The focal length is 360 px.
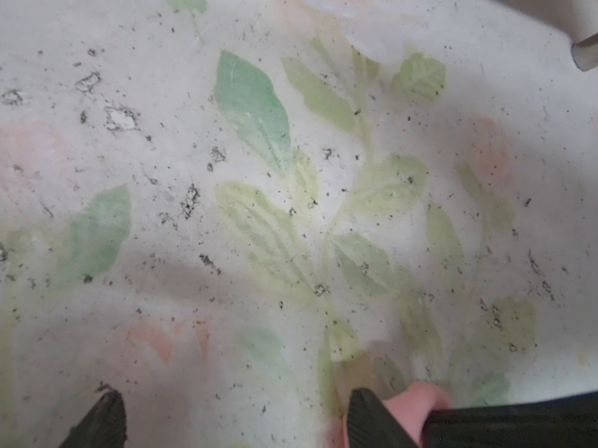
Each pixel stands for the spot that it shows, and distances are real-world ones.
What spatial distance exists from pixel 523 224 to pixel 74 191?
9.88 inches

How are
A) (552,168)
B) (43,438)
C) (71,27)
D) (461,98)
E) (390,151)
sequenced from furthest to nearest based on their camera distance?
(552,168) > (461,98) > (390,151) > (71,27) > (43,438)

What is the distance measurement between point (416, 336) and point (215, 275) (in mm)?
102

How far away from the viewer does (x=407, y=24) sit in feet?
0.736

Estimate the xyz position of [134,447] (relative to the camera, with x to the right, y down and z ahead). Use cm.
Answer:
(-5.1, 6.3, 10.8)

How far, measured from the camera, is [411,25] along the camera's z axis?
227mm

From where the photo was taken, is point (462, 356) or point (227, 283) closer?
point (227, 283)

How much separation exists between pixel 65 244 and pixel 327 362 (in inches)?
4.16

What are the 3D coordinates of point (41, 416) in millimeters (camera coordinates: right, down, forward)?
(-73, 51, 95)

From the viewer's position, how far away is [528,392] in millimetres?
221

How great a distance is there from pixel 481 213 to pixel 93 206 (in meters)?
0.206

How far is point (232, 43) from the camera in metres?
0.153

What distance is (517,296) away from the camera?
0.232 m

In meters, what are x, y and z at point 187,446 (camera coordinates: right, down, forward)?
(-0.037, 0.067, 0.117)

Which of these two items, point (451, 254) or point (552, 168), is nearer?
point (451, 254)

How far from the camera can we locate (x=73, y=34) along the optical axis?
0.379ft

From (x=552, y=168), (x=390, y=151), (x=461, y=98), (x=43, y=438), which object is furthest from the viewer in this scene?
(x=552, y=168)

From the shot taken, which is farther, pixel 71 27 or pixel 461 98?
pixel 461 98

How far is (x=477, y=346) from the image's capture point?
205 mm

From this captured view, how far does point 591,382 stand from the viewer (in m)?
0.257

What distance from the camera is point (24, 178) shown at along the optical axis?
0.330 ft

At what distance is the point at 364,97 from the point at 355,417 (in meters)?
0.144

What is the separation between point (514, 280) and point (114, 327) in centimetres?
21.7
